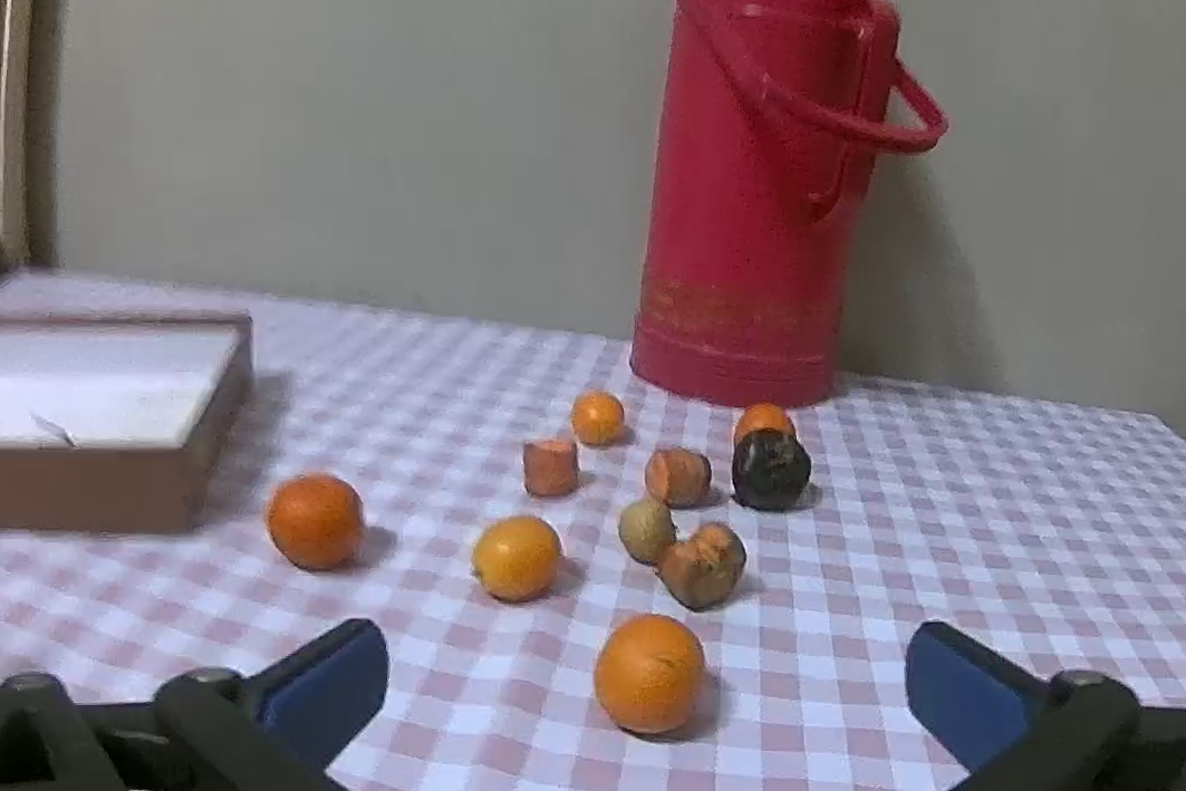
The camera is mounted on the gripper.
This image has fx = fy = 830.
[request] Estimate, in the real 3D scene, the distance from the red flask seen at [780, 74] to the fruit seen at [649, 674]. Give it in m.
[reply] Around 0.393 meters
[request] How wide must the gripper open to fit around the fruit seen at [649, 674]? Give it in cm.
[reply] Around 3.4 centimeters
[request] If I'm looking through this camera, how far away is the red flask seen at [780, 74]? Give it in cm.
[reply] Around 49.0 centimeters
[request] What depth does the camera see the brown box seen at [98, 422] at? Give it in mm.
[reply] Around 415 millimeters
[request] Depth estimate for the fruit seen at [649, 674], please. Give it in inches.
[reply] Around 9.8 inches
